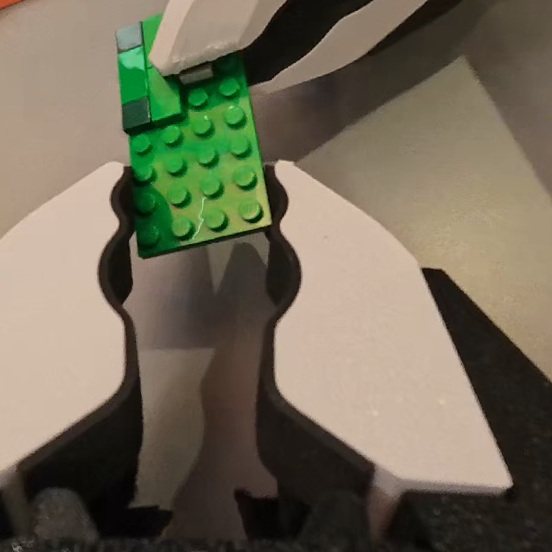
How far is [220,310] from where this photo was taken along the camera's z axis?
16.0 centimetres

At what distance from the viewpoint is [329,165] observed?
17.7 cm

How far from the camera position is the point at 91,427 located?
2.67 inches

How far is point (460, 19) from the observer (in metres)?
0.197

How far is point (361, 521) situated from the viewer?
6.4 centimetres

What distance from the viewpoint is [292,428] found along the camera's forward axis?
0.240 ft

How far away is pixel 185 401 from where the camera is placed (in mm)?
151
